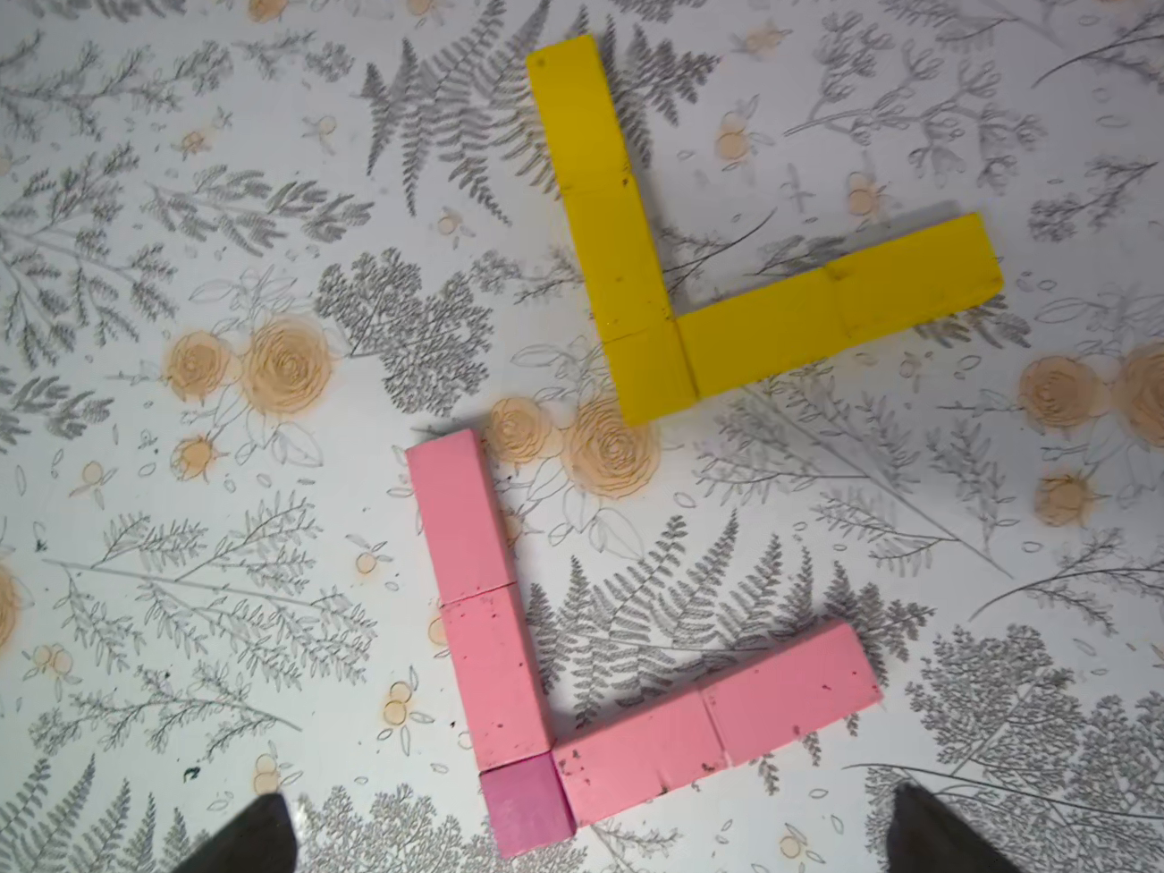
1. Estimate the magenta cube's real width, not how big it looks in the image. Reply in plain English.
I'd say 31 mm.
